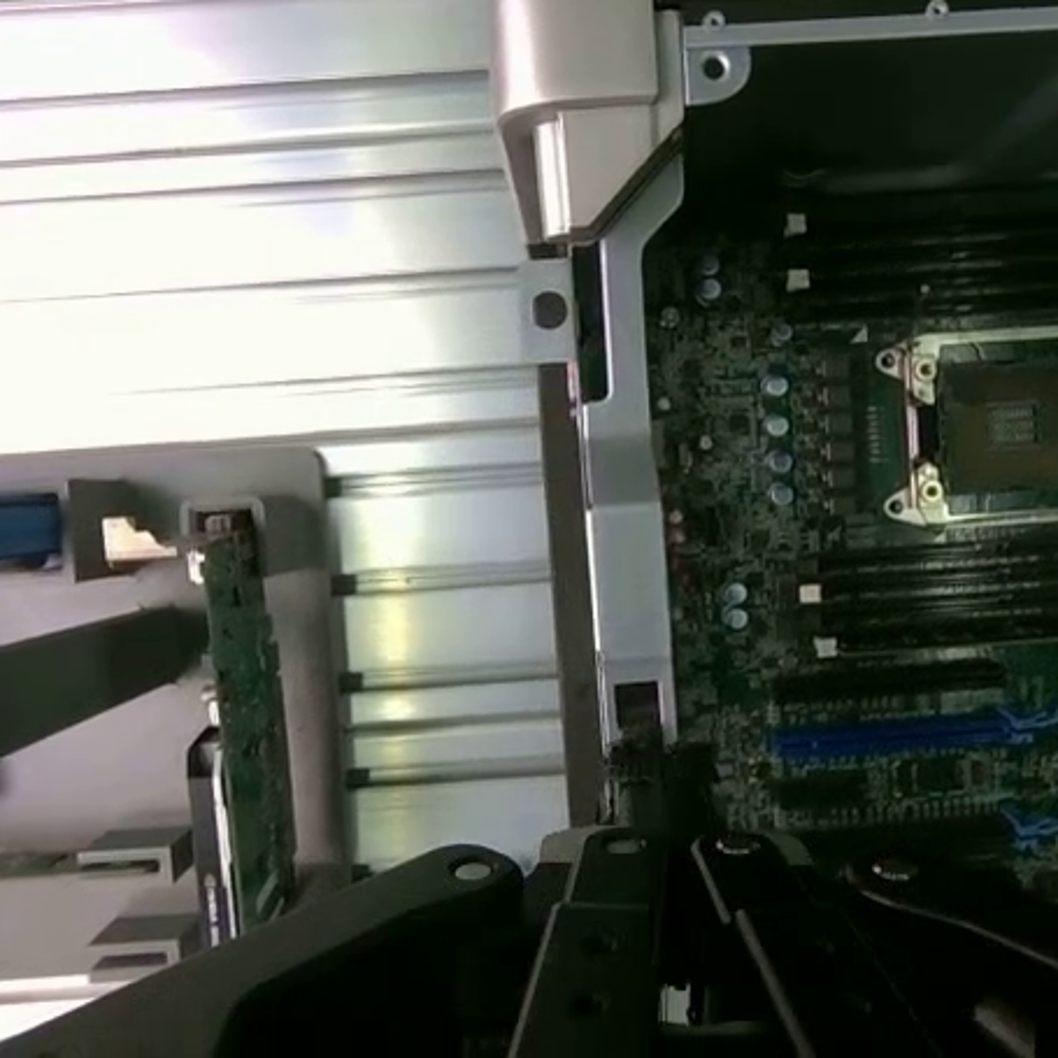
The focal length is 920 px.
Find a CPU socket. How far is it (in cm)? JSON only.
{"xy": [1008, 405], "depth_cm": 35.2}
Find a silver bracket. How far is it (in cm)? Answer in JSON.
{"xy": [589, 68], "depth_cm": 20.0}
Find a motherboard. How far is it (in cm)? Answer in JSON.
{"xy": [1008, 454], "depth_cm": 35.3}
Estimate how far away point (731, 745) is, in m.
0.356
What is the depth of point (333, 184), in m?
0.365
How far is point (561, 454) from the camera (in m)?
0.353
